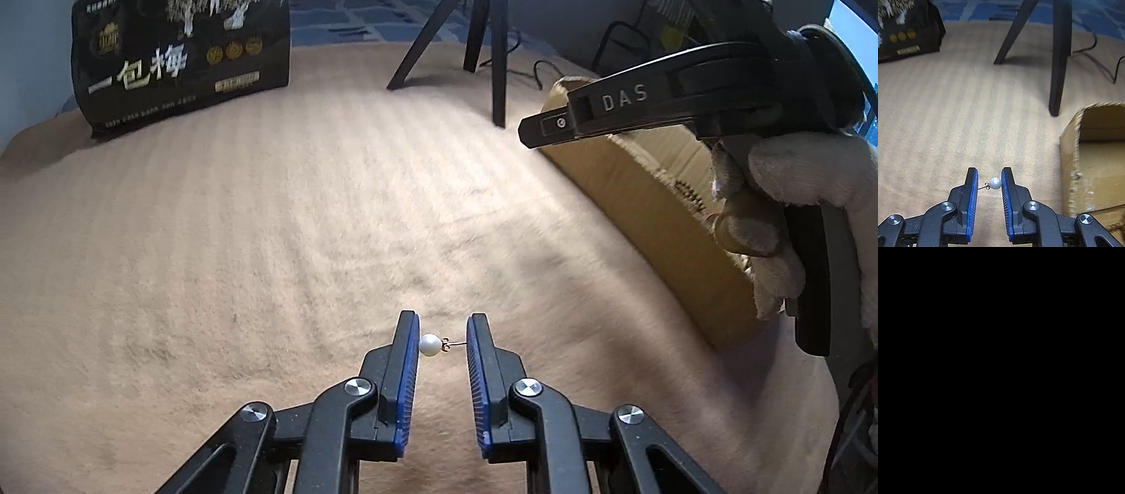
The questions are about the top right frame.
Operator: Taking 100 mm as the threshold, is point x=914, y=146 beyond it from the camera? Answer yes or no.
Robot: Yes.
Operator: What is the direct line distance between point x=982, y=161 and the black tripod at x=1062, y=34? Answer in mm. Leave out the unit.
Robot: 155
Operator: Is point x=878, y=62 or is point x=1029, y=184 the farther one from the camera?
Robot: point x=878, y=62
